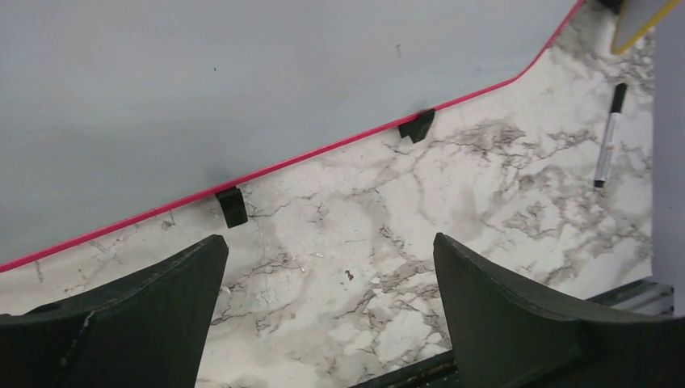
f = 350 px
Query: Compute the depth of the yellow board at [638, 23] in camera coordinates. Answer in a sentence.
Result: Along the camera's viewing axis, the yellow board is 36.3 cm out.
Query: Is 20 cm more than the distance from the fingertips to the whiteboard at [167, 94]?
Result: yes
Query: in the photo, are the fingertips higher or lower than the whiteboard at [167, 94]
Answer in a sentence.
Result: The fingertips are lower in the photo.
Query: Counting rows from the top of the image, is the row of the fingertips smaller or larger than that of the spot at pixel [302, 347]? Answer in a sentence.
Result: The row number is smaller for the fingertips.
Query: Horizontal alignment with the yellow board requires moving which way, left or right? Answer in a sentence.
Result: The lateral correction needed for the yellow board is to the right.
